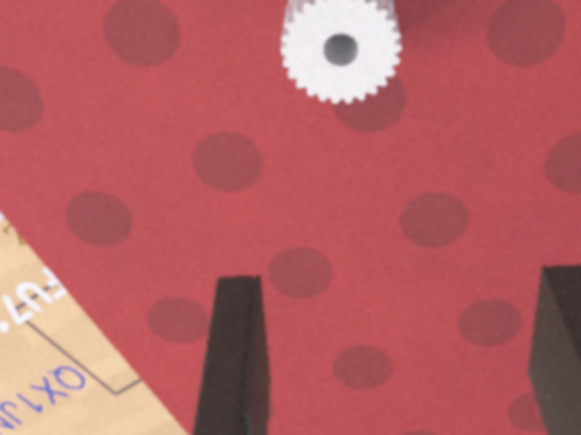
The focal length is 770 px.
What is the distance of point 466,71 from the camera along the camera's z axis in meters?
0.206

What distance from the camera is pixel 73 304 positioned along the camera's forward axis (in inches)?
10.42

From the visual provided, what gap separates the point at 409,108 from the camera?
214 mm

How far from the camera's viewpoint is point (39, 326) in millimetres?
271

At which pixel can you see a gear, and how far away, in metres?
(341, 51), 0.189 metres
